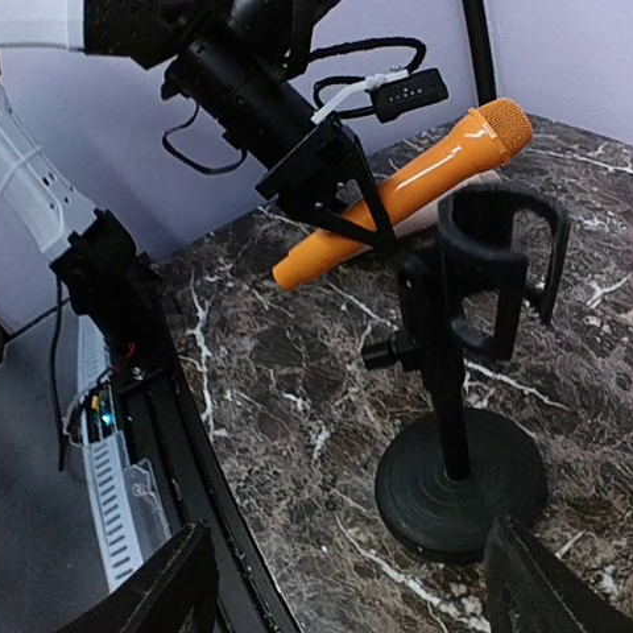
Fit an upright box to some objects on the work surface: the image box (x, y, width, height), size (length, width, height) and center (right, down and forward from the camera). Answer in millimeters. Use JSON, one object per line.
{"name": "black cup holder stand", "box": [363, 186, 207, 378], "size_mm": [107, 102, 218], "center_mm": [65, 37, 210]}

